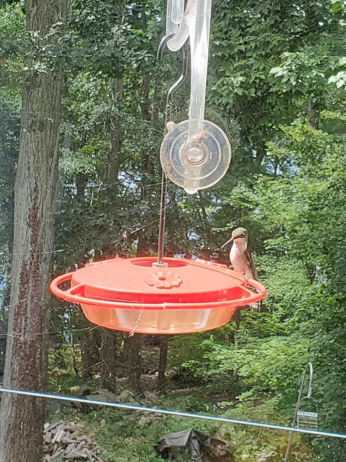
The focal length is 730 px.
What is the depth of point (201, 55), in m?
0.766
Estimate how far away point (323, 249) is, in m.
1.086
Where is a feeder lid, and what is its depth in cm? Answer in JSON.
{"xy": [157, 282], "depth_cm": 72.1}
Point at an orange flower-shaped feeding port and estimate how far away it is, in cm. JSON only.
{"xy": [163, 280], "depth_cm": 72.6}
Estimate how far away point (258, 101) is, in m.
1.076
